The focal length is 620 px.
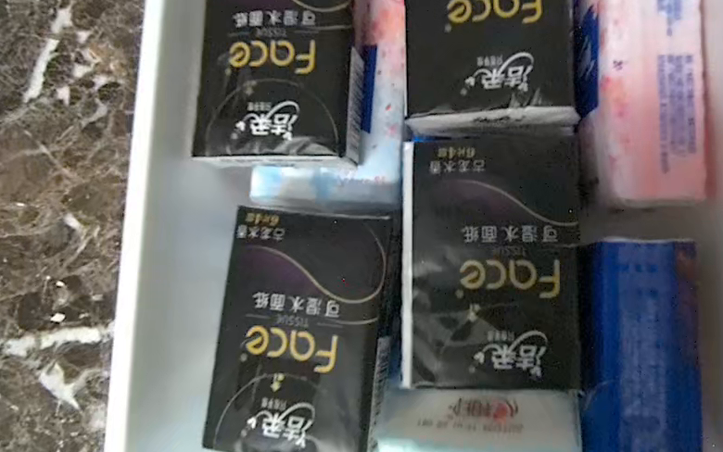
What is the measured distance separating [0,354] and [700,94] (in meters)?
0.260

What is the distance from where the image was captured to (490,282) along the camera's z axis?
0.162 meters

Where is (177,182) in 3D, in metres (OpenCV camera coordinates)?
(-0.051, -0.012, 0.187)

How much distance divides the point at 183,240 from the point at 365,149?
0.190 ft

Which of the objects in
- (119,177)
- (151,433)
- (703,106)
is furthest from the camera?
(119,177)

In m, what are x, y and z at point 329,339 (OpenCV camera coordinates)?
(-0.007, 0.028, 0.172)

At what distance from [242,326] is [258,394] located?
17 mm

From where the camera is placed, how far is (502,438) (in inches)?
6.32

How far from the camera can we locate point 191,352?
0.192m

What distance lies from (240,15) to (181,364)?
0.095 meters

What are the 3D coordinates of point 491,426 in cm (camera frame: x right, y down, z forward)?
(3.5, 4.8, 16.3)

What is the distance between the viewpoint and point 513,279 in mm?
161

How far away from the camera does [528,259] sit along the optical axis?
0.160 metres

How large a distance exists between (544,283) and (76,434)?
0.184 metres

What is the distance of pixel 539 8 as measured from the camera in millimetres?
162

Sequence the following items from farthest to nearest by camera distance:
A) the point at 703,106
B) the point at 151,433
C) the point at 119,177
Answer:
the point at 119,177 > the point at 151,433 > the point at 703,106

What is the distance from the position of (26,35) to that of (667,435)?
273 mm

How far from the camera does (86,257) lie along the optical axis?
25.8cm

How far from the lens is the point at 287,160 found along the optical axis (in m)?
0.189

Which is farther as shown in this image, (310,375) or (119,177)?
(119,177)

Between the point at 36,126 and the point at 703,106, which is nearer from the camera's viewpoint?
the point at 703,106

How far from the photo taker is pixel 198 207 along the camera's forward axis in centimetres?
19.4

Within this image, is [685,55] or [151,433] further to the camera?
[151,433]
